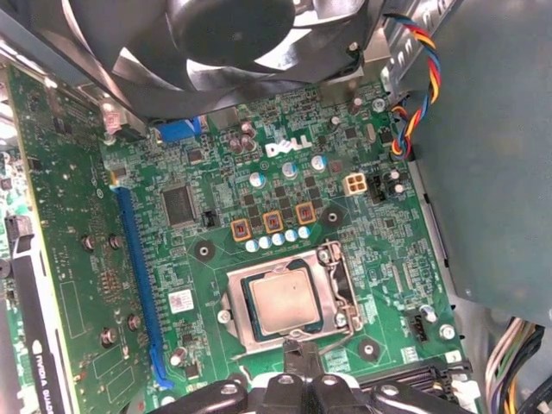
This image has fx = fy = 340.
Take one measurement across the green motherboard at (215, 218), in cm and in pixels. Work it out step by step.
Real span: about 18.0 cm
Edges: (46, 252), (411, 180)
Span in pixels = sqrt((411 - 46)^2 + (252 - 180)^2) = 372 px
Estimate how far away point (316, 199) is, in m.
0.195
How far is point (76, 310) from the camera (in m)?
0.131
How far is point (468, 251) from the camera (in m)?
0.173
